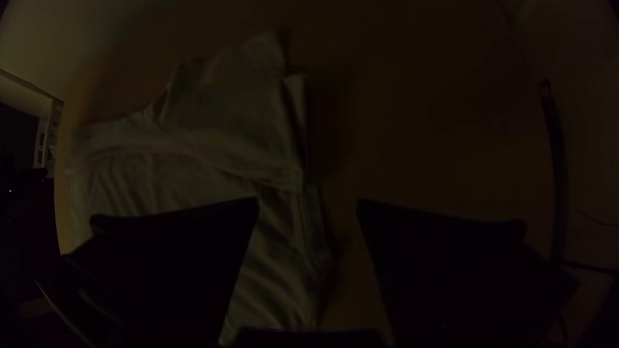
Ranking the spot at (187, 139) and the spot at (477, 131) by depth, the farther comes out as the spot at (187, 139).
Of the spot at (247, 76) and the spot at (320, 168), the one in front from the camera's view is the spot at (320, 168).
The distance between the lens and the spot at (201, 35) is 10.8 inches.
